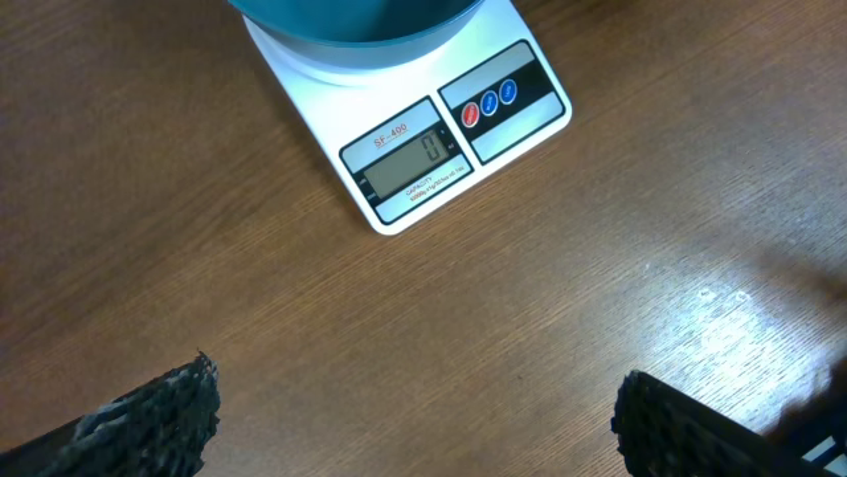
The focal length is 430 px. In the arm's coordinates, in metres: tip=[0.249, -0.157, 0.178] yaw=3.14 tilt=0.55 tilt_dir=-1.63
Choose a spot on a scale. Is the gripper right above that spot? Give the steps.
Scale: pixel (421, 123)
Where the gripper would land: (412, 315)
Gap right in the image ≈ 0.005 m
Gap up in the image ≈ 0.121 m
Image right, in the arm's axes = (cos(yaw), sin(yaw)) = (cos(3.14), sin(3.14)) = (-1.000, 0.002)
Image up, in the arm's axes = (-sin(yaw), cos(yaw)) = (-0.002, -1.000)
Move = gap right × image right + gap up × image up = 0.005 × (-1.000, 0.002) + 0.121 × (-0.002, -1.000) = (-0.005, -0.121) m
New position = tip + move = (0.249, -0.157) + (-0.005, -0.121) = (0.244, -0.278) m
Distance to move = √((-0.005)² + (-0.121)²) = 0.121 m
Lined up (within 0.02 m)? 0.121 ≥ 0.02, so no
